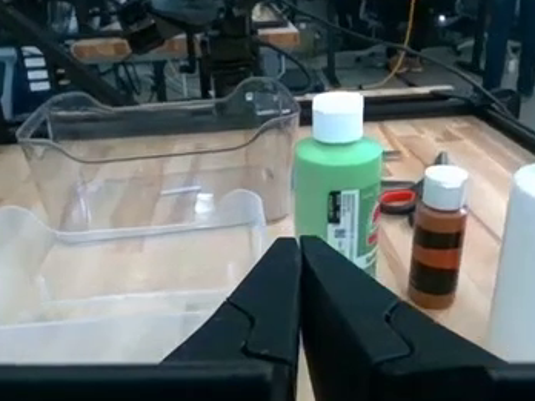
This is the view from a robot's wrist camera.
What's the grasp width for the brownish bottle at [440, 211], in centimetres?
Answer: approximately 3.2 cm
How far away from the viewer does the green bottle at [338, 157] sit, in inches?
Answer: approximately 10.2 in
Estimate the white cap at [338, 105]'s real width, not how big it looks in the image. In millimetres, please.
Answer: approximately 26 mm
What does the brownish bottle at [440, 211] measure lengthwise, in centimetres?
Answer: approximately 10.2 cm
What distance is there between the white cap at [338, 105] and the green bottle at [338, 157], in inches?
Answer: approximately 1.1 in
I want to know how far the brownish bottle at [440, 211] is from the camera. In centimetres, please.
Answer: approximately 32.7 cm
